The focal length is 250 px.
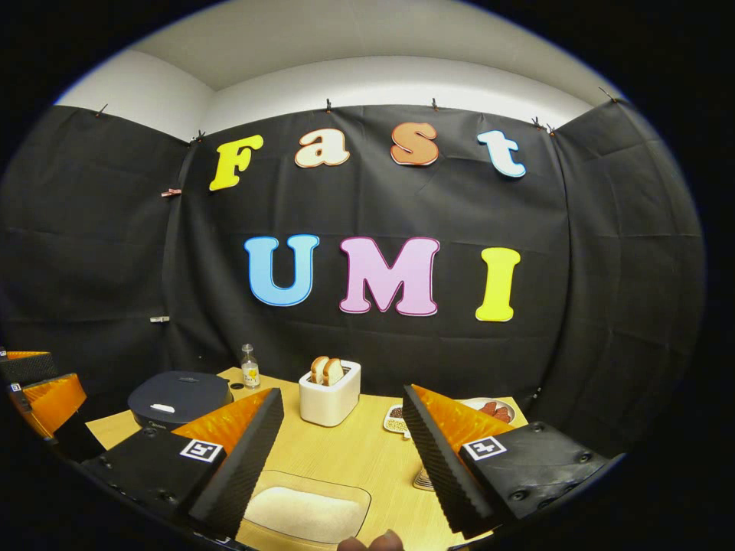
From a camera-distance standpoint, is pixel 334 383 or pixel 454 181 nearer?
pixel 334 383

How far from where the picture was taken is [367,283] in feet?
2.86

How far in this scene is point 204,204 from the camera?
35.96 inches

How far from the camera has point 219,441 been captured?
0.07 meters

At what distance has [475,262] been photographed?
2.773 ft

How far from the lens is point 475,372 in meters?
0.82

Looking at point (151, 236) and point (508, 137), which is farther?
point (508, 137)

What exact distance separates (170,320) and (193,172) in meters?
0.86

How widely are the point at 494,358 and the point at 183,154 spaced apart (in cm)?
180.2

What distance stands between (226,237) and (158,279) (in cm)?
38.6

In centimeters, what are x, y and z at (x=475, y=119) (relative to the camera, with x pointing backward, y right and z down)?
(-86.2, 54.4, -84.7)

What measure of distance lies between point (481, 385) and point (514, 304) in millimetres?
382

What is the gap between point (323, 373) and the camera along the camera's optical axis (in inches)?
23.07

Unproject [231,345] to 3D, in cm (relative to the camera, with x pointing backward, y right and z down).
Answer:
(-86.7, -55.6, 32.9)

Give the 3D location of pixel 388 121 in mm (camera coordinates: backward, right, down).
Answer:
(-889, 114, -775)

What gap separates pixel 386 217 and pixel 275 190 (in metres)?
0.47

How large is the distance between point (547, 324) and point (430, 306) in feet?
1.79

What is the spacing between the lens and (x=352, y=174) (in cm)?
88.7

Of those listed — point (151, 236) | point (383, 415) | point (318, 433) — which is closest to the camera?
point (318, 433)

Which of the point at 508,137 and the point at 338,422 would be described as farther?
the point at 508,137

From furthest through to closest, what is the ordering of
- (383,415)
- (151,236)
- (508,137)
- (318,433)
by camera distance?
(508,137) → (151,236) → (383,415) → (318,433)

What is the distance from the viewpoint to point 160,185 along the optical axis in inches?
29.10

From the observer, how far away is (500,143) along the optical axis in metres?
0.85
